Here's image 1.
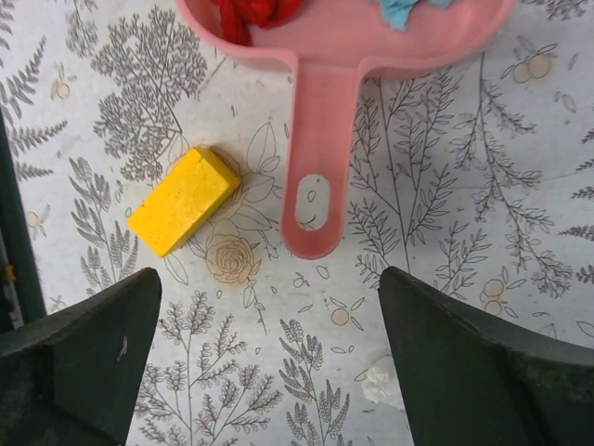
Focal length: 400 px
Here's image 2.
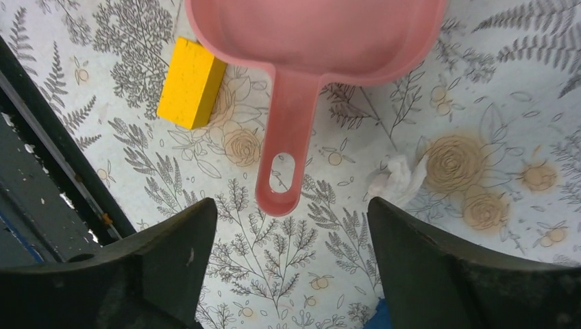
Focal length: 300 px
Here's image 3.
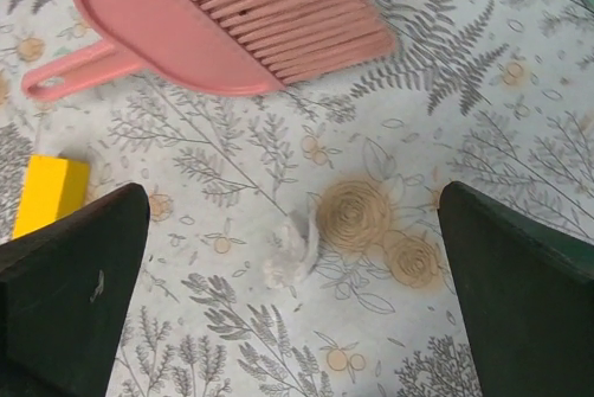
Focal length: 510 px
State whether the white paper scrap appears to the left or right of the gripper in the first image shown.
right
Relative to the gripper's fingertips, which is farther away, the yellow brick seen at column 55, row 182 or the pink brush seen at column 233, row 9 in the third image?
the yellow brick
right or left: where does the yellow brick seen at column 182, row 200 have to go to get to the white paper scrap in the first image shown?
right
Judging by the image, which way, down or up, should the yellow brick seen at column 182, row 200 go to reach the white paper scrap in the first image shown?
down
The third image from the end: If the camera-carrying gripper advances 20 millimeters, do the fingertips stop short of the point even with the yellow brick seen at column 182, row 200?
yes
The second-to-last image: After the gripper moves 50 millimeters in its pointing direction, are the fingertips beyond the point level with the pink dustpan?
no
